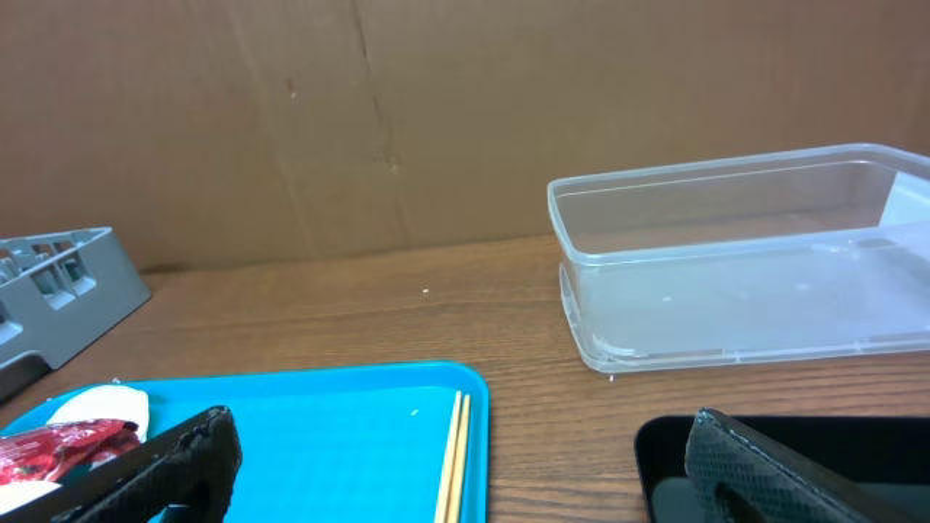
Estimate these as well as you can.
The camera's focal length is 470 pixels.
Prompt: Nudging the black tray @ 874,449 so it sits further from the image's vertical centre line means moving it which way, right or left?
Response: right

Prompt: From the viewpoint of someone looking out from the camera, is the black tray @ 874,449 on their left or right?
Response: right

